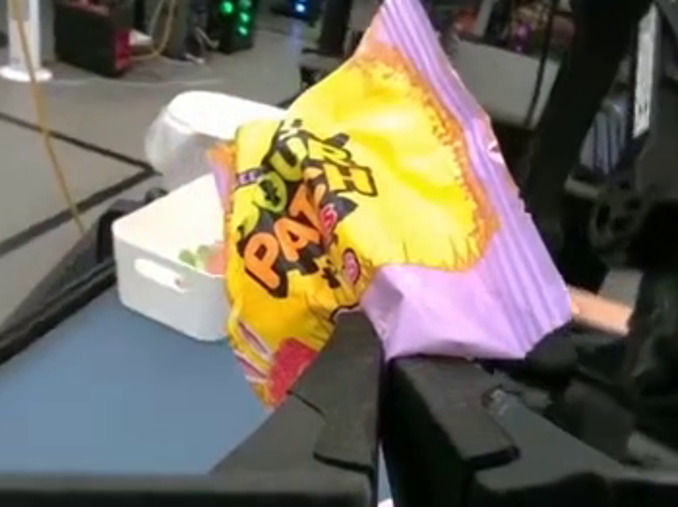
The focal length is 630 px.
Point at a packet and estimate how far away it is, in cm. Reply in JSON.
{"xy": [378, 227], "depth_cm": 10.4}
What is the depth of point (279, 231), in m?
0.116
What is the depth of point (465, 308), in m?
0.095
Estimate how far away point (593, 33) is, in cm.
51.9
